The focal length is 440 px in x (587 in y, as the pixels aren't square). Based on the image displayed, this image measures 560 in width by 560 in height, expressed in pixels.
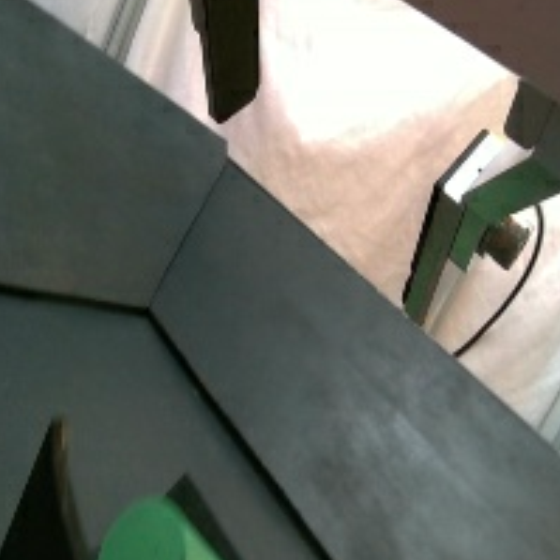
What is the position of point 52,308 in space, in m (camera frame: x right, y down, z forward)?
(-0.201, 0.019, 0.391)

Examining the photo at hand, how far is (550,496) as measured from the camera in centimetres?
36.4

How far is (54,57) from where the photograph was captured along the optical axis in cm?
41.9

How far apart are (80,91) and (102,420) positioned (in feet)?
0.836

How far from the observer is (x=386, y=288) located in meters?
0.583

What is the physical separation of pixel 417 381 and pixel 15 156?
0.394 m

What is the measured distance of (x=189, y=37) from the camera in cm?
84.0

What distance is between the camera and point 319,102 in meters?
0.652

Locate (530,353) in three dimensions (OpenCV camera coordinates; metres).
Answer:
(0.282, 0.062, 0.487)

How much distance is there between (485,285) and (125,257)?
0.417 meters

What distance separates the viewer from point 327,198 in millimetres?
624

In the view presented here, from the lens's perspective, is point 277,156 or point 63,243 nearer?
point 63,243

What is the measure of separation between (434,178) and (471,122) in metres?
0.066

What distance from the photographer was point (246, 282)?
49.7cm

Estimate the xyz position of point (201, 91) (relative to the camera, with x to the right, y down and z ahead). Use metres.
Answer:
(-0.142, -0.255, 0.794)

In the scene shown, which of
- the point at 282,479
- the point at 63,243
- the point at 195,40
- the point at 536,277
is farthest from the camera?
the point at 195,40

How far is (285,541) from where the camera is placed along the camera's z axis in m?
0.342

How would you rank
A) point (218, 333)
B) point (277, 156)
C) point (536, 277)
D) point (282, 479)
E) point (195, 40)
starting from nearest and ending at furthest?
1. point (282, 479)
2. point (218, 333)
3. point (536, 277)
4. point (277, 156)
5. point (195, 40)

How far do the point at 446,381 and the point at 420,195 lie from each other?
0.688ft

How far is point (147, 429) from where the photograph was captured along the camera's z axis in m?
0.345

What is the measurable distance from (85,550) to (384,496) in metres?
0.263

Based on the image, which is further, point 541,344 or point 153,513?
point 541,344

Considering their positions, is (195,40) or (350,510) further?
(195,40)
